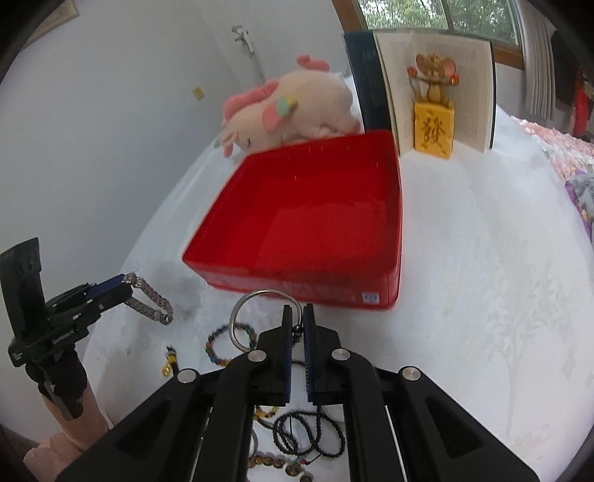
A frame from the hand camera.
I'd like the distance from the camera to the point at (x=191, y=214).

465 millimetres

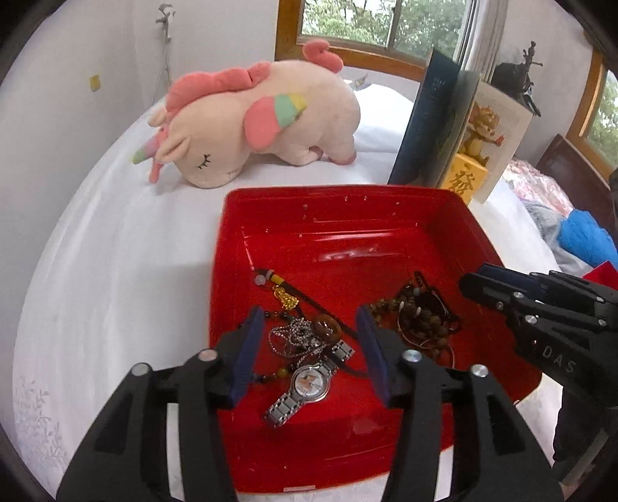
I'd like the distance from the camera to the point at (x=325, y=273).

236 millimetres

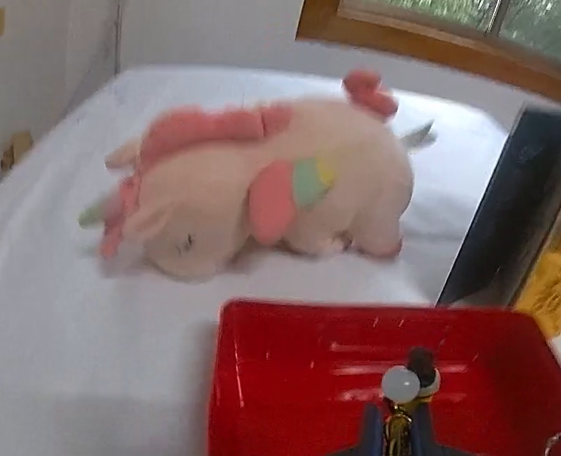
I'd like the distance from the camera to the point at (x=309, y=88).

998 millimetres

